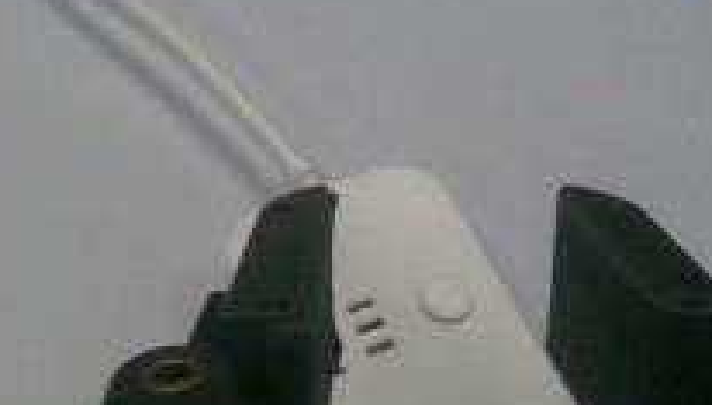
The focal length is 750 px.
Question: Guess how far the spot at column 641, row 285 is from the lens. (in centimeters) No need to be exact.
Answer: The camera sees the spot at column 641, row 285 at a depth of 8 centimeters.

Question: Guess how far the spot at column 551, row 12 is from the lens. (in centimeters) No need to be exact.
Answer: The camera sees the spot at column 551, row 12 at a depth of 31 centimeters.

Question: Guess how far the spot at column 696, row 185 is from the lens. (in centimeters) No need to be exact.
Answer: The camera sees the spot at column 696, row 185 at a depth of 27 centimeters.

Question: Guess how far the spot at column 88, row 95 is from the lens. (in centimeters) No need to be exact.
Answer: The camera sees the spot at column 88, row 95 at a depth of 27 centimeters.

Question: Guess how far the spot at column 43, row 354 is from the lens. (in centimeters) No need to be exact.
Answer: The camera sees the spot at column 43, row 354 at a depth of 21 centimeters.

